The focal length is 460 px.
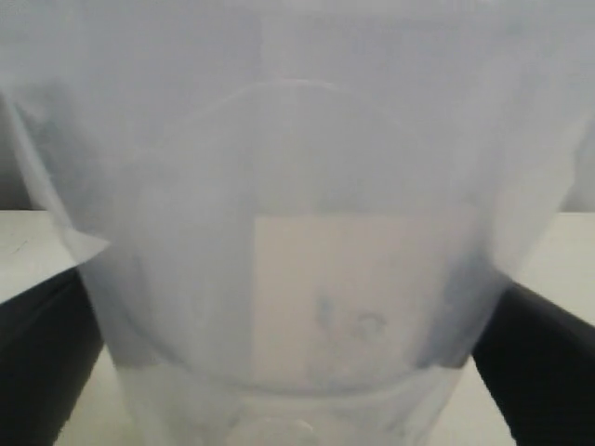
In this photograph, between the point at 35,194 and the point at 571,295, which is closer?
the point at 571,295

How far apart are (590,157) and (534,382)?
25.6 centimetres

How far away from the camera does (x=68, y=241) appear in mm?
251

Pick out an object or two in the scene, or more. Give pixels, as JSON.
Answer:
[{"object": "cloudy plastic beaker", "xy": [297, 205]}]

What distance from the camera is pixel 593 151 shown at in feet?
0.94

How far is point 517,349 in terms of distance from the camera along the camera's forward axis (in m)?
0.09

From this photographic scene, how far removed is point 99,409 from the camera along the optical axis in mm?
177

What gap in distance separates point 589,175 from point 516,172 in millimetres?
59

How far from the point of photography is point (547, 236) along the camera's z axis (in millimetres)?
281

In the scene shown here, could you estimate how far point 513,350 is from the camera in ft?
0.29

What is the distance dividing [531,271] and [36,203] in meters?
0.29

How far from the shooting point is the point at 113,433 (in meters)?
0.17

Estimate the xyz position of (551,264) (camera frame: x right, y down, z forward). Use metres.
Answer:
(0.144, 0.035, 0.260)

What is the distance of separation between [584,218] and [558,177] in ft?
0.12

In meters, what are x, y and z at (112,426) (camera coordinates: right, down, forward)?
(-0.068, 0.084, 0.172)

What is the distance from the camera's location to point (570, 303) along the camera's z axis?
0.775ft
